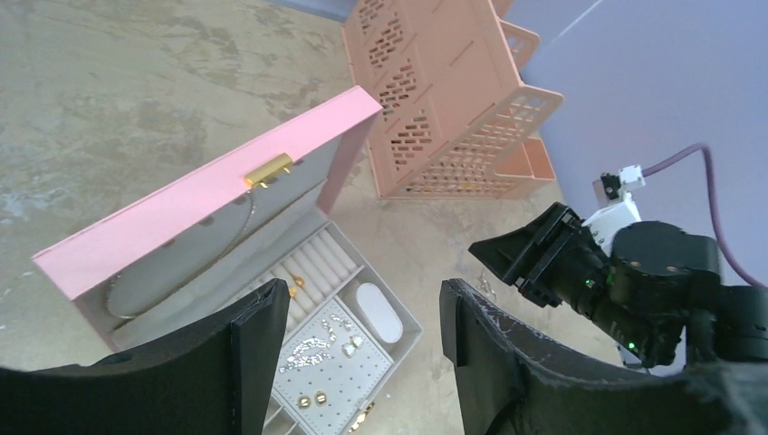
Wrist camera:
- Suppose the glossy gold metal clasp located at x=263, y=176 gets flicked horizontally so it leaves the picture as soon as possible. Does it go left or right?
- left
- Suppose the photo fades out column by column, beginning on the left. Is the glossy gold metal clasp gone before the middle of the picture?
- yes
